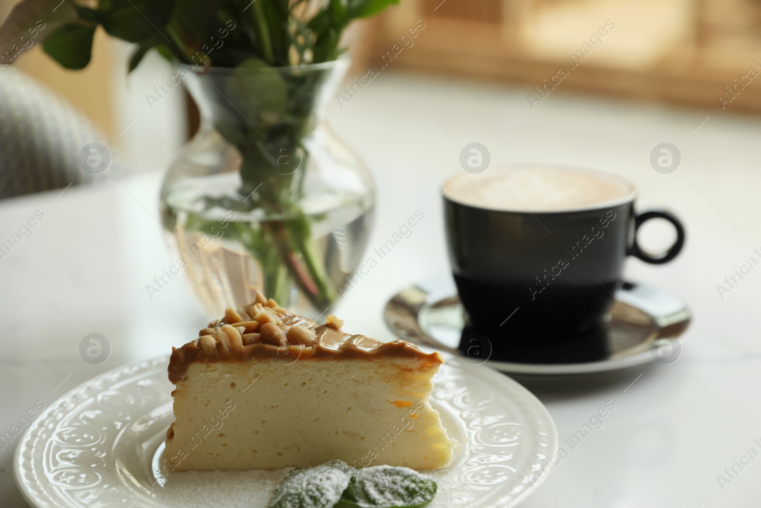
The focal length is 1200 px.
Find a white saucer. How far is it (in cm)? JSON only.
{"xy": [626, 336], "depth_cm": 55.4}
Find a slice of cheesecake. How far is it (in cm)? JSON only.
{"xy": [300, 396], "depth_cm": 47.3}
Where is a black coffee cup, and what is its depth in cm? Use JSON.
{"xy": [542, 258], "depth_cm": 53.8}
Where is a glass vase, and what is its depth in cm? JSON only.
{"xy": [268, 190], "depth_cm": 56.1}
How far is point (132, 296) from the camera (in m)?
0.633
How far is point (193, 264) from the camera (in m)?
0.570
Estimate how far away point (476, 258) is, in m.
0.552
